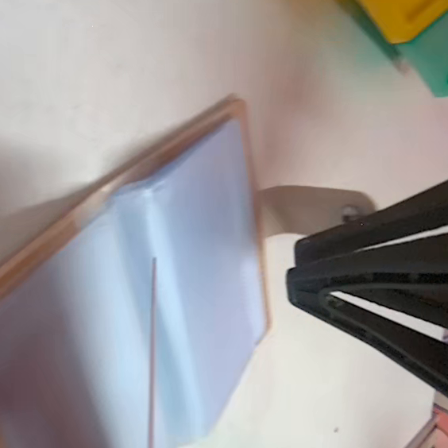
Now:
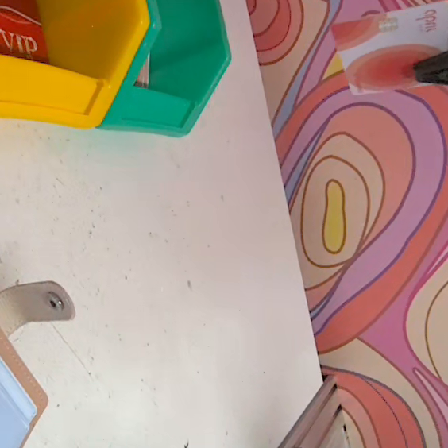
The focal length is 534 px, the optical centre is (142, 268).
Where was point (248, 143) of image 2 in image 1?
out of view
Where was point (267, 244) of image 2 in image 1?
hidden
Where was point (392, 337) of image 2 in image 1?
out of view
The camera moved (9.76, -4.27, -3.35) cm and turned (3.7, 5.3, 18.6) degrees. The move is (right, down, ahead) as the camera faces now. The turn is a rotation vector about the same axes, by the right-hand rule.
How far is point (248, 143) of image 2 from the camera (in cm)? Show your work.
Match in image 1: out of view, so can't triangulate
Depth by eye ≈ 63.1 cm
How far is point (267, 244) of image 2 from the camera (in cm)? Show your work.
Match in image 1: hidden, so can't triangulate
Depth by eye ≈ 63.5 cm
